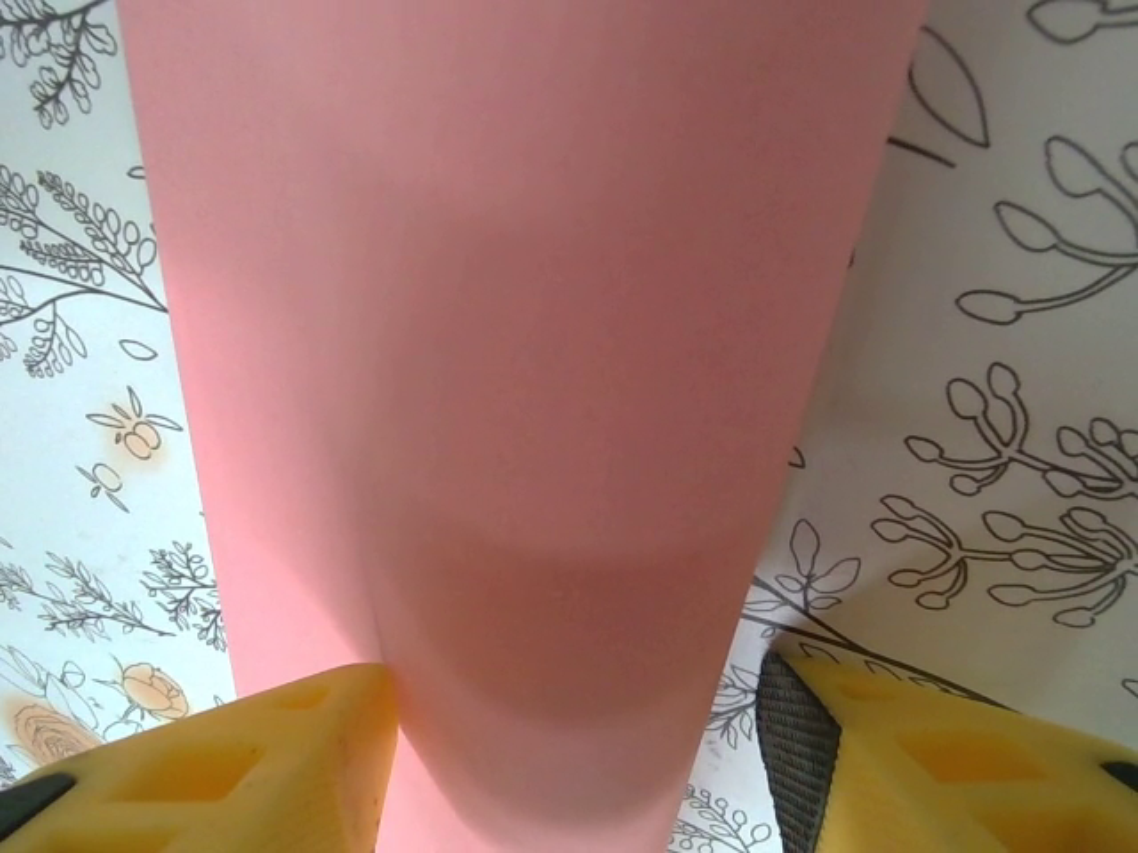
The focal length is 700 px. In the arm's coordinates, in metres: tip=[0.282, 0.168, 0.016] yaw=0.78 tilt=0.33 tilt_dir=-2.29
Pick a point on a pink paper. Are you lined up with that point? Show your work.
Pink paper: pixel (504, 256)
Going straight down, the gripper lands at: (583, 690)
Error right in the picture ≈ -0.006 m
Error up in the picture ≈ 0.058 m
Picture right, in the arm's axes = (cos(yaw), sin(yaw)) = (cos(0.78), sin(0.78)) = (0.711, 0.703)
Picture up, in the arm's axes = (-sin(yaw), cos(yaw)) = (-0.703, 0.711)
Move = error right × picture right + error up × picture up = -0.006 × (0.711, 0.703) + 0.058 × (-0.703, 0.711) = (-0.045, 0.037) m
New position = tip + move = (0.282, 0.168) + (-0.045, 0.037) = (0.237, 0.205) m
Length of the move = √((-0.045)² + 0.037²) = 0.058 m
Lined up (within 0.02 m)? 0.058 ≥ 0.02, so no
